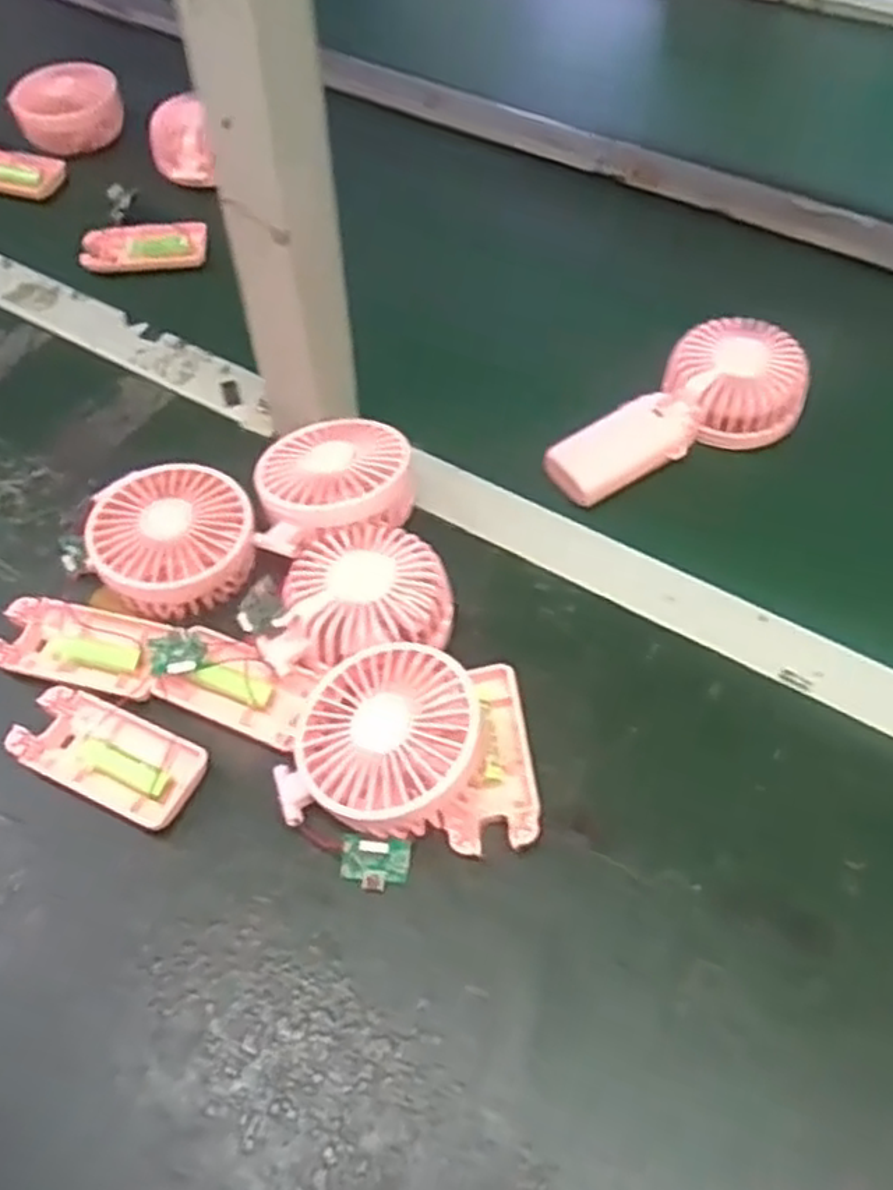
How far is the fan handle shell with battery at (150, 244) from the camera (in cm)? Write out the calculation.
Edge pixels: (79, 252), (207, 244)
Actual size ≈ 10.3 cm
Size in the image = √((207 − 79)² + (252 − 244)²) = 128 px
Focal length ≈ 920 px
Depth = focal length × actual size ÷ size in the image = 920 × 10.3 ÷ 128 = 74.0 cm
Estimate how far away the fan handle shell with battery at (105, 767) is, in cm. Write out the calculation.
Edge pixels: (11, 726), (180, 813)
Actual size ≈ 9.4 cm
Size in the image = √((180 − 11)² + (813 − 726)²) = 190 px
Depth = focal length × actual size ÷ size in the image = 920 × 9.4 ÷ 190 = 45.5 cm
